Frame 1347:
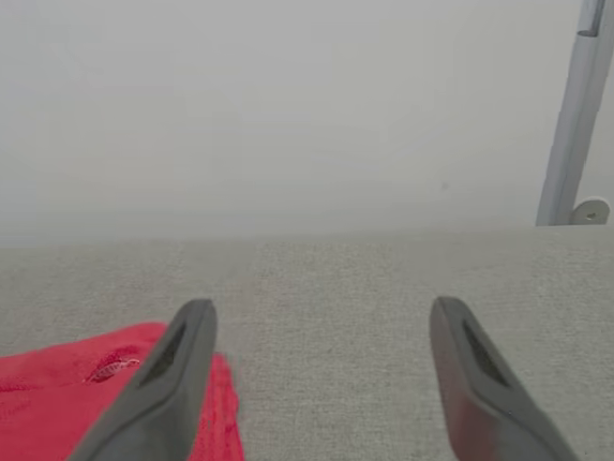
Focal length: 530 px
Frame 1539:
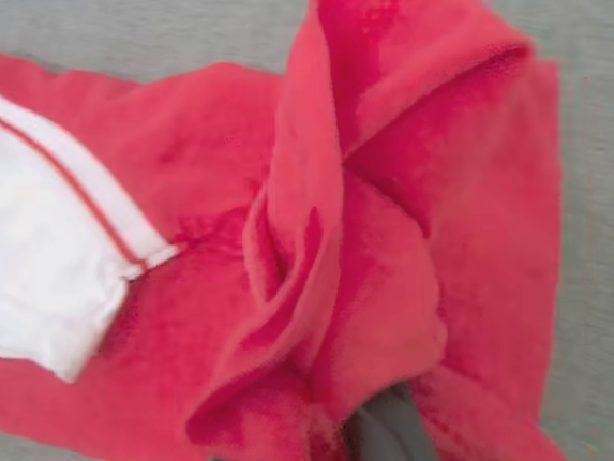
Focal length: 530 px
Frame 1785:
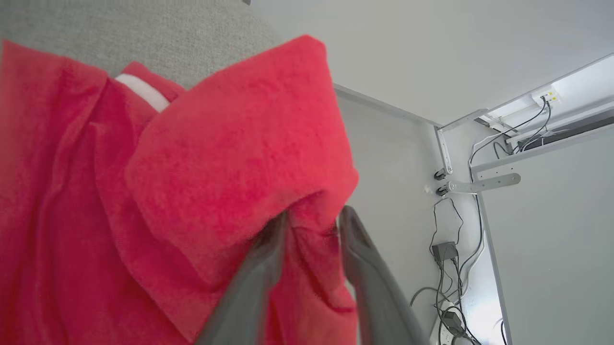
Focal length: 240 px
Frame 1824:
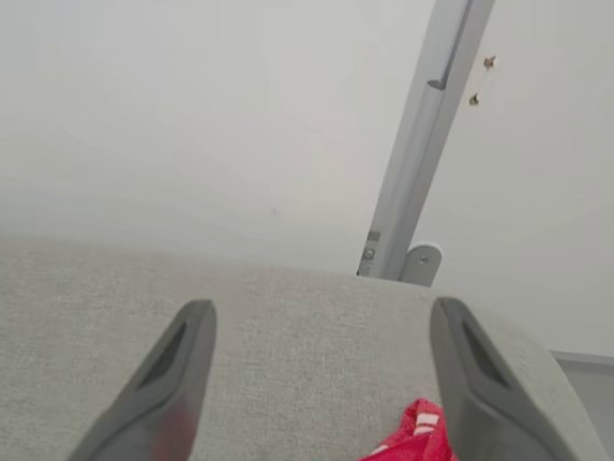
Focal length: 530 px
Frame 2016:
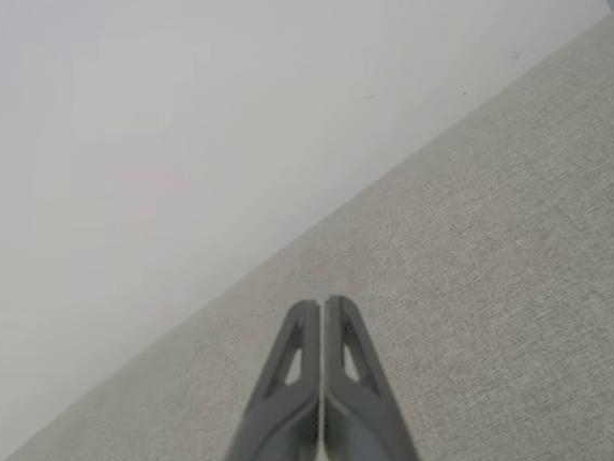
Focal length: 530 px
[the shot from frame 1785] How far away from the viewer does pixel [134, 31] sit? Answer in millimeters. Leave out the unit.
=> 206
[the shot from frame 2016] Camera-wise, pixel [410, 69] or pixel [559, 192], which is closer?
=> pixel [559, 192]
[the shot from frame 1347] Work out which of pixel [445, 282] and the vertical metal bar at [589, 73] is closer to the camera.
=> pixel [445, 282]
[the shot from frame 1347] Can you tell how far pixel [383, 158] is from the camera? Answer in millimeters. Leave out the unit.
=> 559
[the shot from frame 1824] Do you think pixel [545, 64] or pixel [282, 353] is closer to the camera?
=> pixel [282, 353]
